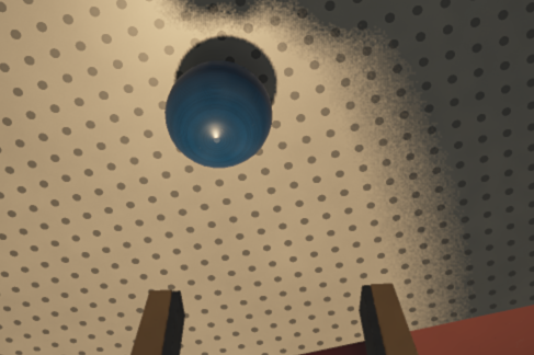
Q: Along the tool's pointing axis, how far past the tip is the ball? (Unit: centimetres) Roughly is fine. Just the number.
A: 12
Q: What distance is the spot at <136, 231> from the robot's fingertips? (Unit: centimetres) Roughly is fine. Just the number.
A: 22
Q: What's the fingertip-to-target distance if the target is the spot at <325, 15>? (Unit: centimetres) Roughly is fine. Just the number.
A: 18
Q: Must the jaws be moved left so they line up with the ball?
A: yes
